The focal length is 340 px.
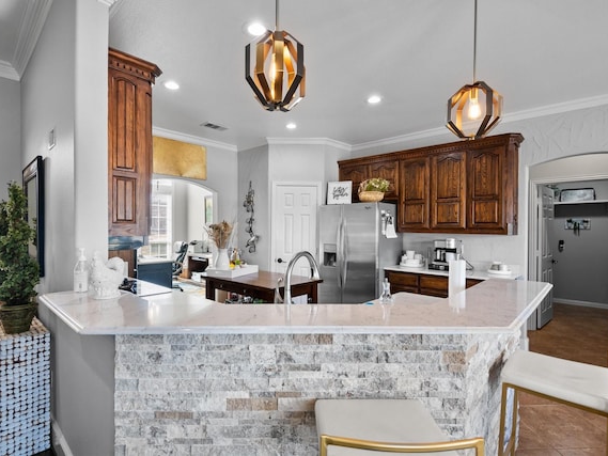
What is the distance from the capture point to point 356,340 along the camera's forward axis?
4.26 ft

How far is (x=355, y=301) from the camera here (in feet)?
15.8

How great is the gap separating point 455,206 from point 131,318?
419 centimetres

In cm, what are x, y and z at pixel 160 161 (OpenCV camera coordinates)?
(-210, -97, 492)

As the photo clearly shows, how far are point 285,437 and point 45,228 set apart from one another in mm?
2120

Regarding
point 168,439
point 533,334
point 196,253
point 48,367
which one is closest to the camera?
point 168,439

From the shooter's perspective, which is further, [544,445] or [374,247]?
[374,247]

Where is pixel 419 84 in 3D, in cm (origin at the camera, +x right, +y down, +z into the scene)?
(113, -141, 339)

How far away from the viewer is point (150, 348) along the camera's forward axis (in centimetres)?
127

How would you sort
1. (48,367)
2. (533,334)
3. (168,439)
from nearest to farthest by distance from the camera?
(168,439) < (48,367) < (533,334)

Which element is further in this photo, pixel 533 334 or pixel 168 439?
pixel 533 334

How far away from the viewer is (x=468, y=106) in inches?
70.9

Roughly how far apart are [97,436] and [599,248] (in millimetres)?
7653

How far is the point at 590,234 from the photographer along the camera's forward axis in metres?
6.19

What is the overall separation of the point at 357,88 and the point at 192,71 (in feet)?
5.26

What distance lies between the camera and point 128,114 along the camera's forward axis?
6.99ft

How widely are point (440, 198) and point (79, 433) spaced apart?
4387 mm

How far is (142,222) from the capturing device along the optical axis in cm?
219

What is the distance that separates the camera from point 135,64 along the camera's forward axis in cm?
214

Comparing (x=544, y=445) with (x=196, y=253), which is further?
(x=196, y=253)

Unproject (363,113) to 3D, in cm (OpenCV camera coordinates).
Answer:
(74, -142, 424)

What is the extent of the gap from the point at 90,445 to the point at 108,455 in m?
0.25

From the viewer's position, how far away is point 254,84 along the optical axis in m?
1.41
